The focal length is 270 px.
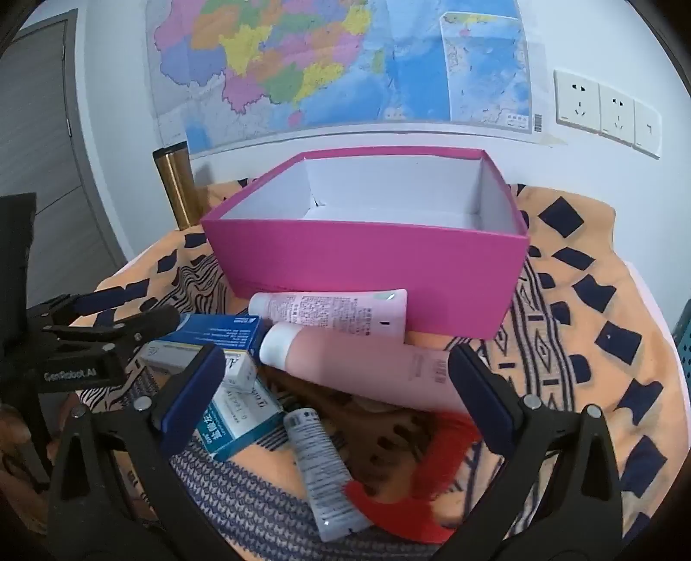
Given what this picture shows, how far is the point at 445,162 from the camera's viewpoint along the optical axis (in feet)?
1.10

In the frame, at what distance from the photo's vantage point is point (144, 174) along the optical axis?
752 mm

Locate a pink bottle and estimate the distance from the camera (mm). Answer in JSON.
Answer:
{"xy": [367, 362], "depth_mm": 168}

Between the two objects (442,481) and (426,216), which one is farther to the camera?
(426,216)

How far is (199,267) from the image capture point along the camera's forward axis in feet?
1.25

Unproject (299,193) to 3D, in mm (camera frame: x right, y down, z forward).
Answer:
(-58, -128, 423)

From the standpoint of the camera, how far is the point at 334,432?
162 millimetres

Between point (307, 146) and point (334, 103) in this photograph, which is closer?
point (334, 103)

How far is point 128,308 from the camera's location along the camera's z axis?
0.31 metres

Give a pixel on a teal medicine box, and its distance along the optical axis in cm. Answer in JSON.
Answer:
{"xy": [242, 425], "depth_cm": 15.5}

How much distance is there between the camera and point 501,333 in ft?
0.66

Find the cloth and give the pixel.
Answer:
(604, 302)

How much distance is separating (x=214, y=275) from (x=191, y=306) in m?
0.06

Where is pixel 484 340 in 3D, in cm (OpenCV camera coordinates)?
(13.1, 6.2, 20.2)

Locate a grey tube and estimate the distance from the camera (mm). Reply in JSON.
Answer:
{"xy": [319, 466], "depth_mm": 128}

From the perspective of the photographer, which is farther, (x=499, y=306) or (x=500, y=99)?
(x=500, y=99)

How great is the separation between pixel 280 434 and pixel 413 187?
0.37 m

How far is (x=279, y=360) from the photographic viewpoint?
0.18m

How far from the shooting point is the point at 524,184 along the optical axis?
0.32m

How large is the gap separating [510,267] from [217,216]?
0.28 m

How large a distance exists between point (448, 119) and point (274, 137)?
32.9 cm
